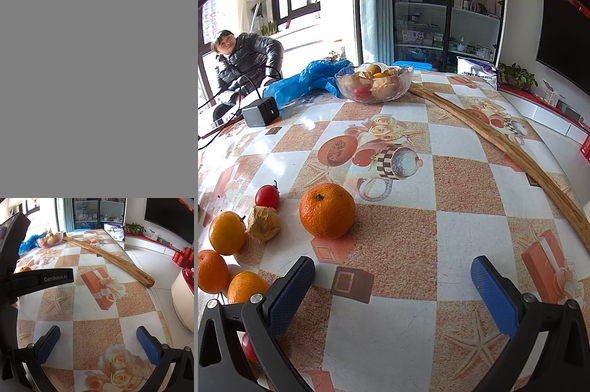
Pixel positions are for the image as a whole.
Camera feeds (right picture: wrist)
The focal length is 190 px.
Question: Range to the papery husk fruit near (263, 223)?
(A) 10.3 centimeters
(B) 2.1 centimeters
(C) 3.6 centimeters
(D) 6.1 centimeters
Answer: A

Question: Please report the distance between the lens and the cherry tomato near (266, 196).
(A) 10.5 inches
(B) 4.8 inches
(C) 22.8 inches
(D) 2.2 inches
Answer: B

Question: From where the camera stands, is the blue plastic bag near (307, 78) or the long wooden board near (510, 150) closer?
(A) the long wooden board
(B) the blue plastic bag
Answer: A

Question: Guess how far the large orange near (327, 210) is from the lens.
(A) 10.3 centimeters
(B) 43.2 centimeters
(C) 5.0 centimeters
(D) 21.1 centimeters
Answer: A

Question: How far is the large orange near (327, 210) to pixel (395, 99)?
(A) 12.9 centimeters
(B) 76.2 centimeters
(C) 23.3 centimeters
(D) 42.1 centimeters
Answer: C

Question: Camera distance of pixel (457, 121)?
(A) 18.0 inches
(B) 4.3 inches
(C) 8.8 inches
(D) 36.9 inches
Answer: C

